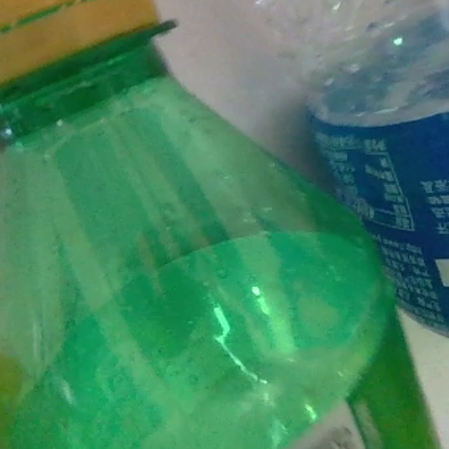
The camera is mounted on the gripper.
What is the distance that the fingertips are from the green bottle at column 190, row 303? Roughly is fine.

4 cm, roughly.

